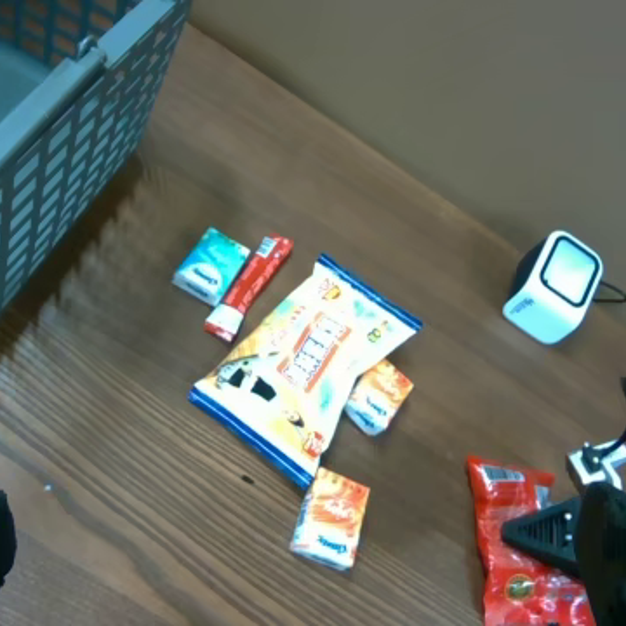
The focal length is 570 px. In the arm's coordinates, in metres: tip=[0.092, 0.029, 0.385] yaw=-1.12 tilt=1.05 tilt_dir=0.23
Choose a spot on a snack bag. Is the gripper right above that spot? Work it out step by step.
Snack bag: at (277, 390)
Going straight down, the gripper lands at: (92, 620)
Error right in the image ~ 0.131 m
Error up in the image ~ 0.197 m
Image right, in the arm's axes = (cos(yaw), sin(yaw)) = (cos(-1.12), sin(-1.12)) = (0.436, -0.900)
Image up, in the arm's axes = (-sin(yaw), cos(yaw)) = (0.900, 0.436)
Move = error right * image right + error up * image up = 0.131 * (0.436, -0.900) + 0.197 * (0.900, 0.436) = (0.234, -0.032) m
New position = tip + move = (0.092, 0.029) + (0.234, -0.032) = (0.326, -0.003) m
Distance to move = sqrt(0.234**2 + (-0.032)**2) = 0.236 m
Lined up (within 0.02 m)? 0.236 >= 0.02, so no
